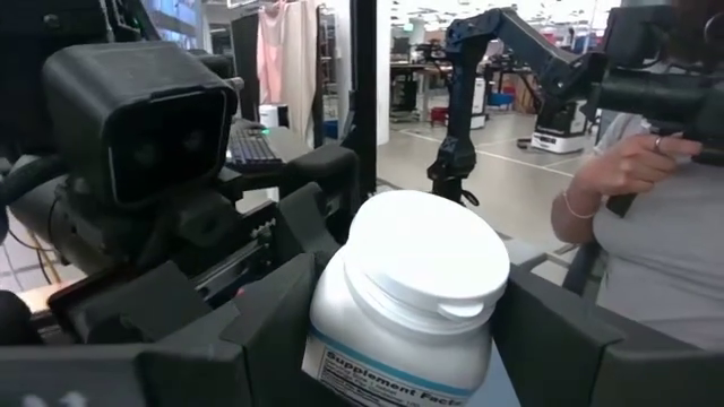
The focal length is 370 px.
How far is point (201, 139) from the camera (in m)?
0.13
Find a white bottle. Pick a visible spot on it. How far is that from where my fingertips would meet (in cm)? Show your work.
Where the fingertips would meet: pixel (399, 271), depth: about 11.0 cm
White bottle: pixel (411, 287), depth: about 7.9 cm
Forward = object depth - fingertip depth = 7.9 - 11.0 = -3.1 cm
Right of the fingertips: about 0.0 cm
Down from the fingertips: about -0.2 cm
Distance = sqrt(forward^2 + right^2 + down^2) = sqrt((-3.1)^2 + 0.0^2 + (-0.2)^2) = 3.1 cm
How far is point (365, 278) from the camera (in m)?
0.09
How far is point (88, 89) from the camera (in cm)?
10.8
